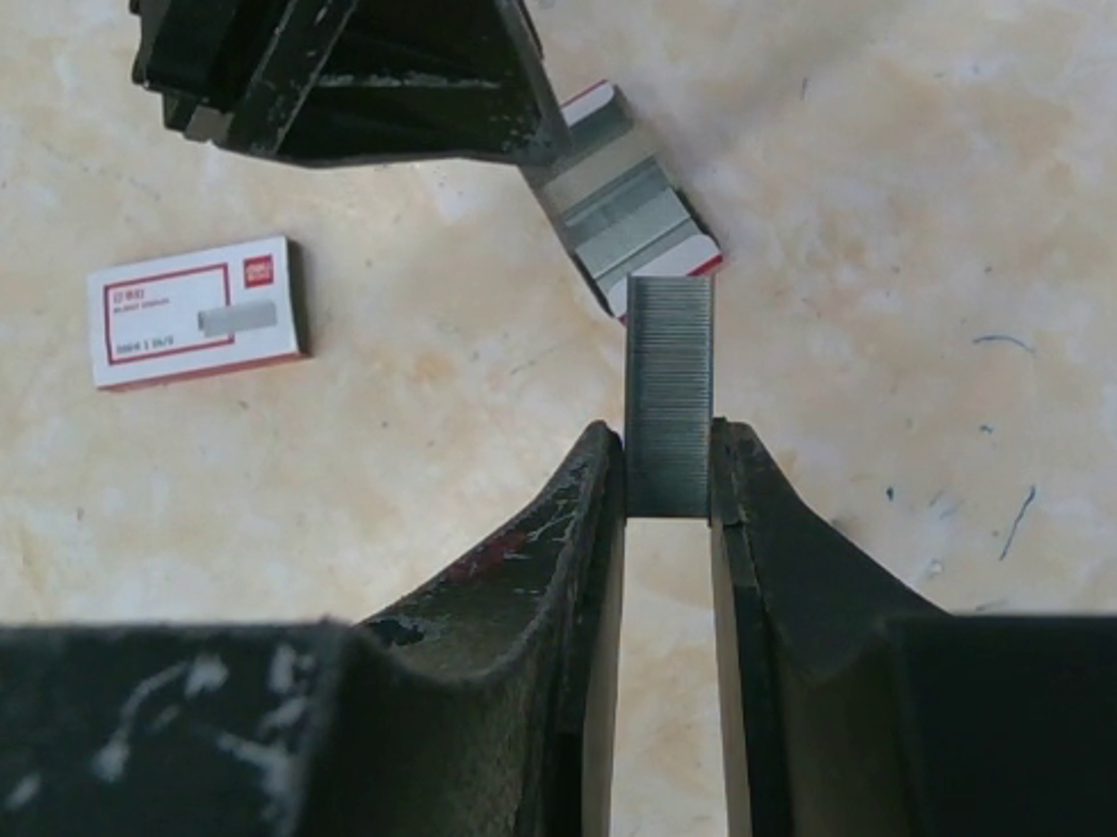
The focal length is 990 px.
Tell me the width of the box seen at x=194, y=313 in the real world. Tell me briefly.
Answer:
Just about 1.6 inches.
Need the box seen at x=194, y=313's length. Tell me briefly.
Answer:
Estimated 2.8 inches.
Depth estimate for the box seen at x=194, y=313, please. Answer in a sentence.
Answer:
That's 12.4 inches.
